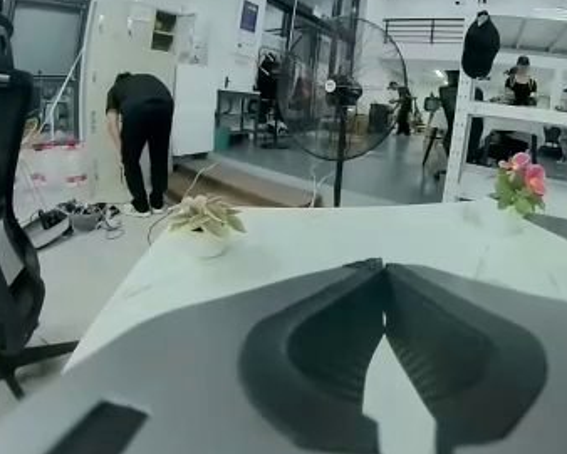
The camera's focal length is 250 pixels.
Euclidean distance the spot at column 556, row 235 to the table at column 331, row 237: 17 inches.
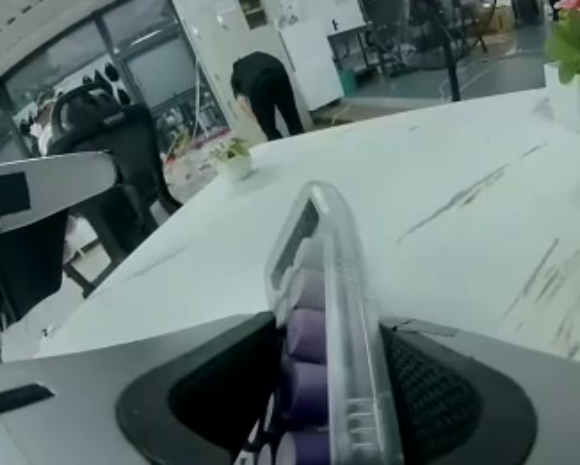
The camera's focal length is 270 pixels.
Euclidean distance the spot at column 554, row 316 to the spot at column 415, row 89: 105 inches.
